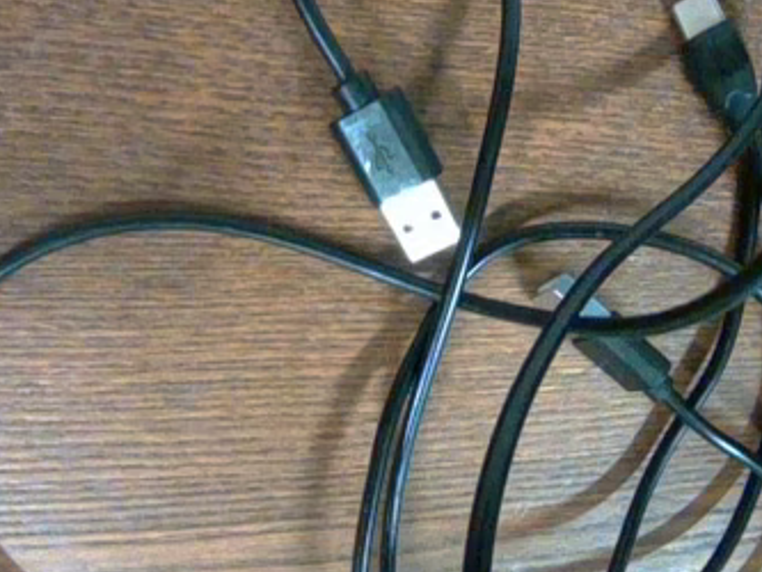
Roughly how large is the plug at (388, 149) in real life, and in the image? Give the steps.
Real size ≈ 3.6 cm
Edge pixels: (350, 79), (442, 250)
Apparent size = √((442 − 350)² + (250 − 79)²) = 194 px
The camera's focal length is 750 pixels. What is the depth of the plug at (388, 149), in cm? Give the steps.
Distance = focal length × real size / apparent size = 750 × 3.6 / 194 = 13.9 cm
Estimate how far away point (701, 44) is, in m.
0.15
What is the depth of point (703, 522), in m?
0.17
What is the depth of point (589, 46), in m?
0.15
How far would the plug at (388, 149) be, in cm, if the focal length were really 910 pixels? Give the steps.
Distance = focal length × real size / apparent size = 910 × 3.6 / 194 = 16.9 cm
